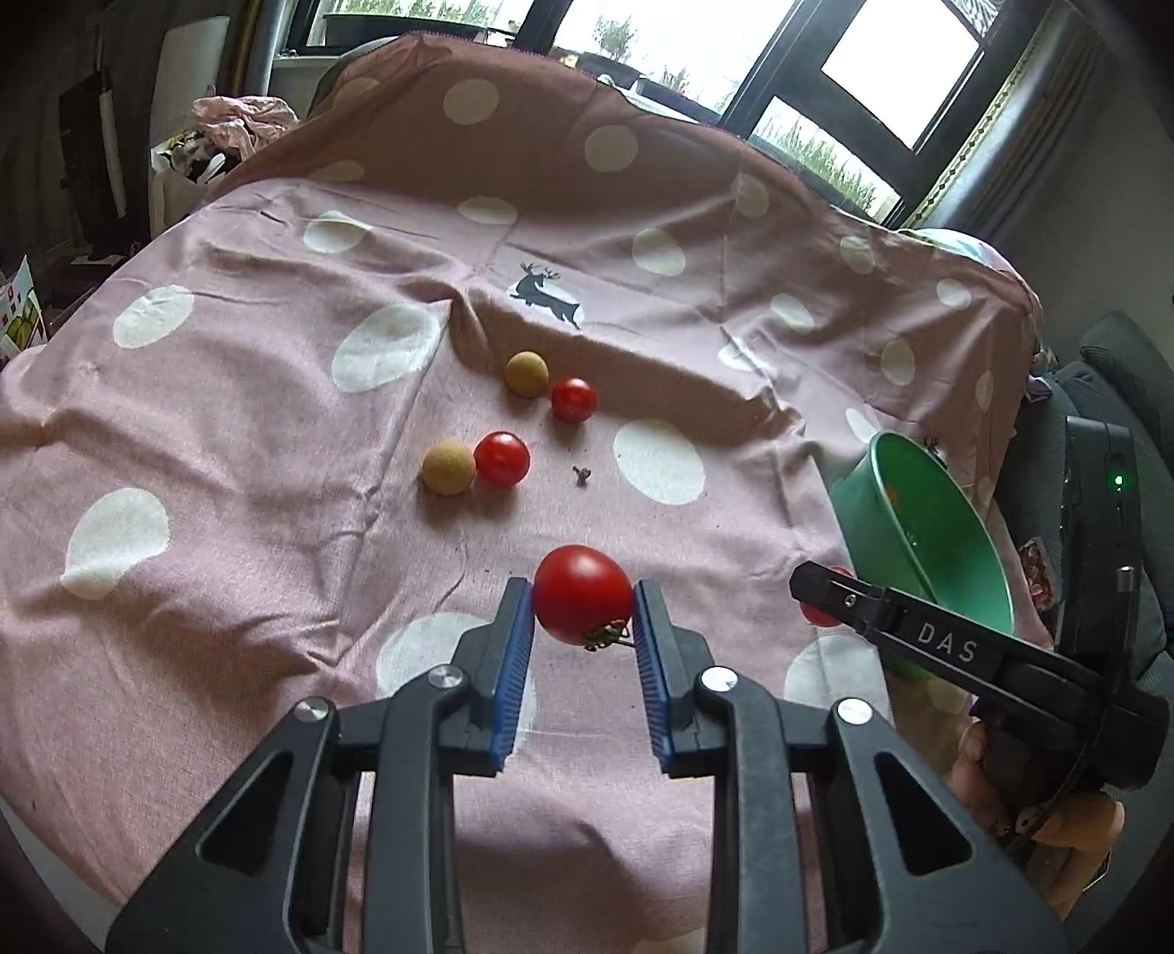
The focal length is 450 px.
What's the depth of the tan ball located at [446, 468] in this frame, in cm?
20.1 cm
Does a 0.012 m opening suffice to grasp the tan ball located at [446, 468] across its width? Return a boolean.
false
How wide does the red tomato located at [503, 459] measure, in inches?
1.1 in
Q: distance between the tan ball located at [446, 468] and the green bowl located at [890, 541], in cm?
24.8 cm
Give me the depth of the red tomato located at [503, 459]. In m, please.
0.216 m
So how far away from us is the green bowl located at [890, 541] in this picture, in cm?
22.1 cm
